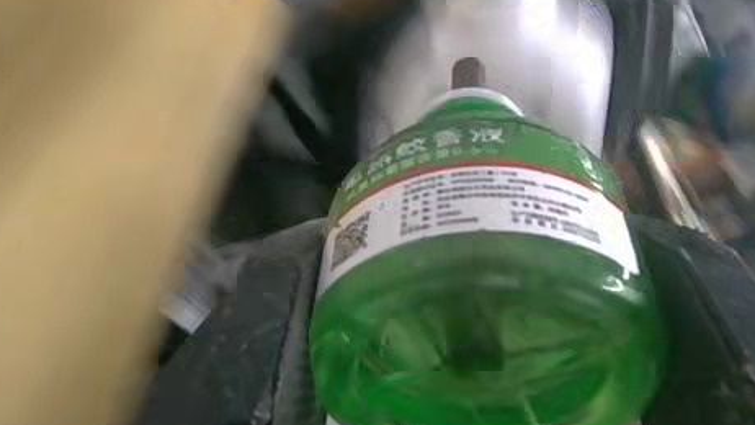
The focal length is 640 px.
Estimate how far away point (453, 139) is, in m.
0.078
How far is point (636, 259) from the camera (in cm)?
7.3
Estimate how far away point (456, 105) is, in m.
0.099
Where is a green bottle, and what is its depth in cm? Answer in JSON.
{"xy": [476, 288], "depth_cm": 6.7}
